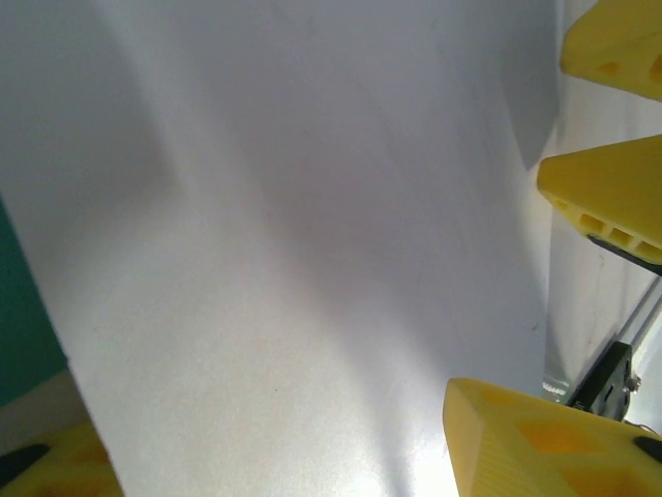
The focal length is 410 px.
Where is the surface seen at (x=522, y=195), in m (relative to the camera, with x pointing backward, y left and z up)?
(-0.176, -0.083, 0.023)

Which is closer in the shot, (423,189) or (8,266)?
(8,266)

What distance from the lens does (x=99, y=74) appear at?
7.2cm

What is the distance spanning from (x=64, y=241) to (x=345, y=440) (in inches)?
4.00

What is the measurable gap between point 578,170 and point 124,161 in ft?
0.572

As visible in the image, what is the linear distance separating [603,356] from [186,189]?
32.0 cm

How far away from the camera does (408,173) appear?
0.128 m

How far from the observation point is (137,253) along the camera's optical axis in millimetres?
82

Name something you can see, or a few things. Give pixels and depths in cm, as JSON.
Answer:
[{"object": "folder", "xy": [21, 321], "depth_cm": 7.1}]

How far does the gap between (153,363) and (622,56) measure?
0.133m

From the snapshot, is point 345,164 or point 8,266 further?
point 345,164

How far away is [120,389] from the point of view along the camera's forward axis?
0.084 m

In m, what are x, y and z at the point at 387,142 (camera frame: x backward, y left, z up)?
(-0.120, -0.016, 0.031)

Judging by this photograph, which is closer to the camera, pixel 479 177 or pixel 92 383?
pixel 92 383

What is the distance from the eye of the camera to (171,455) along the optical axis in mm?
61

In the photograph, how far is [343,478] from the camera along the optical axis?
13.4cm

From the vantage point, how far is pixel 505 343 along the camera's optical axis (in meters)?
0.191

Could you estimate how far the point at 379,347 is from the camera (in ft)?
0.439
